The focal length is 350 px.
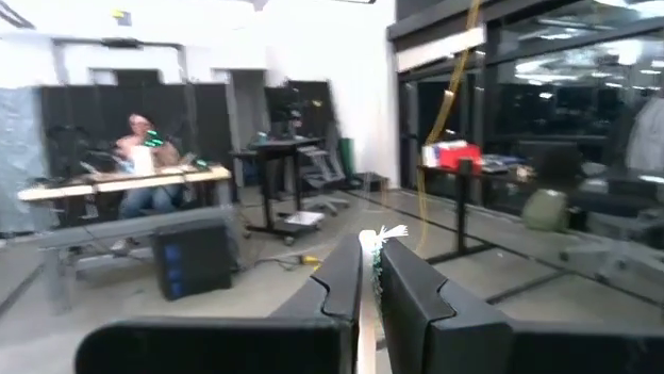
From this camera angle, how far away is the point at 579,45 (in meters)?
3.175

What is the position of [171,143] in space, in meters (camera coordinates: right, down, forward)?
(-1.451, -0.394, 3.119)

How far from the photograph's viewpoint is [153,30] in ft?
13.018

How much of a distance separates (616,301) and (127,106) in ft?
14.173

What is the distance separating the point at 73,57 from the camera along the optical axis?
313.6 centimetres

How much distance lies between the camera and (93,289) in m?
2.614

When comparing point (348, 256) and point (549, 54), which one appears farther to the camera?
point (549, 54)

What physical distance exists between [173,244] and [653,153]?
3.247m

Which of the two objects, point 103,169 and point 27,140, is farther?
point 27,140

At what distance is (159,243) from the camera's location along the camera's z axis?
2264 mm

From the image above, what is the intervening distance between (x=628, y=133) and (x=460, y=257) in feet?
5.195

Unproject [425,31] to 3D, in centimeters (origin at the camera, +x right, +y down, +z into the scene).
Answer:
(122.9, -204.9, 453.3)

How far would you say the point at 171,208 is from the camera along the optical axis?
9.070 feet

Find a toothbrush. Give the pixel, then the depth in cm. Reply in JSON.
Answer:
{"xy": [379, 248], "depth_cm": 9.6}

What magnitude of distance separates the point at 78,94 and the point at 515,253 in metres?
4.246

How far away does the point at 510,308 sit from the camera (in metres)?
2.070

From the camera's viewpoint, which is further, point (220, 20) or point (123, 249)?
point (220, 20)

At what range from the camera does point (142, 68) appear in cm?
340.8
